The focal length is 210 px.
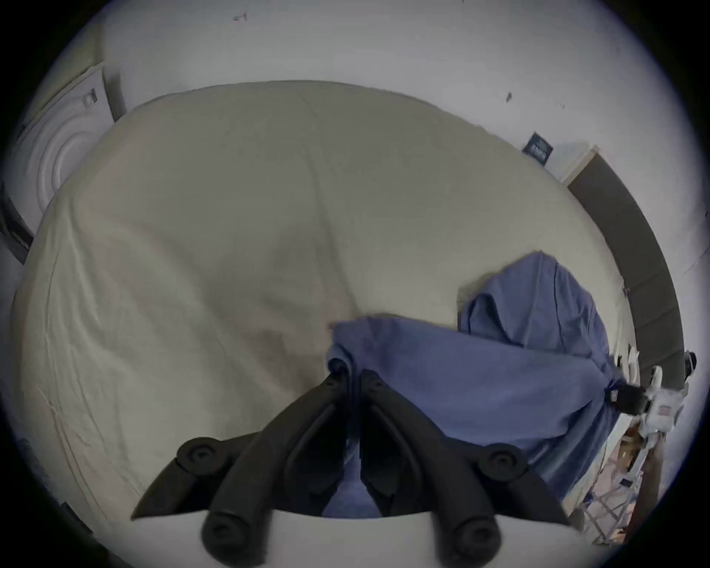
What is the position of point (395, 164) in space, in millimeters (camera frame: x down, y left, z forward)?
(-160, -53, 247)

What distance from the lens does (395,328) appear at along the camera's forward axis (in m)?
0.144

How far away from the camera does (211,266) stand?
0.140m

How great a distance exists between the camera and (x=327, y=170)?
21.2 centimetres

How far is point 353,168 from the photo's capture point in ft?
0.731

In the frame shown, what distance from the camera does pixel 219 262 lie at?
143mm

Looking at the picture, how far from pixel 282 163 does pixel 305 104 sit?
23.9 centimetres

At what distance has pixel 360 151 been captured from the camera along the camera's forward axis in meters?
0.245

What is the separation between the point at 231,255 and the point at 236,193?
7.4 centimetres

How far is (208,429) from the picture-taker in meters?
0.094

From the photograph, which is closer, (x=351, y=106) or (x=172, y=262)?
(x=172, y=262)

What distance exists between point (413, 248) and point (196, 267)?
0.189m

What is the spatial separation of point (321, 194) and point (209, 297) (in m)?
0.137

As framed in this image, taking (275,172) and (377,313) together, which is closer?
(377,313)

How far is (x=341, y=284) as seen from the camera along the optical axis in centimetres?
15.7

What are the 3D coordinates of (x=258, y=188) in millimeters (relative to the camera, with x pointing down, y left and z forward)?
(-96, 96, 181)

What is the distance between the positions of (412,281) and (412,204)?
0.319ft

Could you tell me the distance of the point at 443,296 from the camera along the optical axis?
173 mm

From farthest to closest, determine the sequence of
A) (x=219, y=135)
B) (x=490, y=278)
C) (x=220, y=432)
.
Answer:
(x=219, y=135) → (x=490, y=278) → (x=220, y=432)

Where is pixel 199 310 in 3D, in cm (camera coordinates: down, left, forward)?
(1.9, 11.4, 12.5)

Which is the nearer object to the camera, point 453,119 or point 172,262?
point 172,262

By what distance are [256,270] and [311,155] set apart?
0.536 ft

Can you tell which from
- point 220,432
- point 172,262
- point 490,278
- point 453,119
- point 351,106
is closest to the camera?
point 220,432
